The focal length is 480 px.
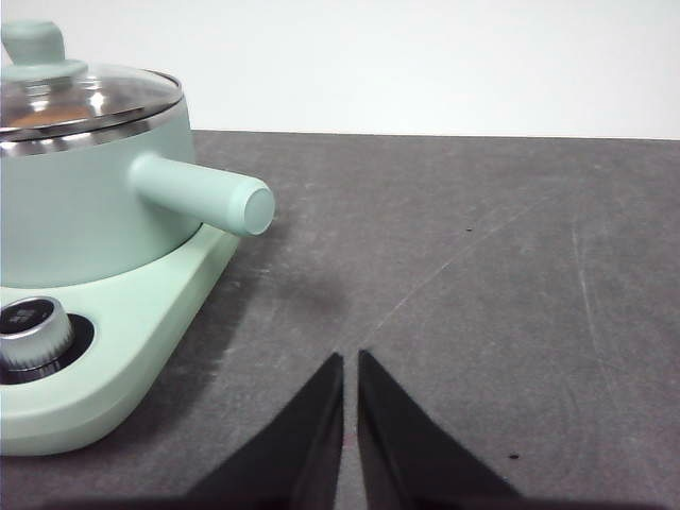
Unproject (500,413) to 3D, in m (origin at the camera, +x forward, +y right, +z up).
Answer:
(0.274, 0.087, -0.091)

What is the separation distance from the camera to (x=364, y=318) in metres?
0.348

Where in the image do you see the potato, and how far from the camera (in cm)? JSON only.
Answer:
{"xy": [60, 112], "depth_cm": 25.2}

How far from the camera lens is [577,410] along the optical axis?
275mm

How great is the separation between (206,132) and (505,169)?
17.49 inches

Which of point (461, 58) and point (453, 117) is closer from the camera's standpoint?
point (461, 58)

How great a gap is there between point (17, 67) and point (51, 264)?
11.6 cm

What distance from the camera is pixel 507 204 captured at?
511 millimetres

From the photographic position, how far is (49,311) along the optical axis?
0.758 ft

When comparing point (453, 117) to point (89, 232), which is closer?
point (89, 232)

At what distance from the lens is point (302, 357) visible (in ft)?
1.027

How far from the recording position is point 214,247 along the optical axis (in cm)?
32.5

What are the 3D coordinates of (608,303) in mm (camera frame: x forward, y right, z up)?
(360, 194, -37)

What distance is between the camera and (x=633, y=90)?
64.9 centimetres

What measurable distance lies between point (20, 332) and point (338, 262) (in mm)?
242

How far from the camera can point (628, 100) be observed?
2.149ft

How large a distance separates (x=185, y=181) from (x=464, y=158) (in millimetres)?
453

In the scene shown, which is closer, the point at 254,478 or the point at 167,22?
the point at 254,478
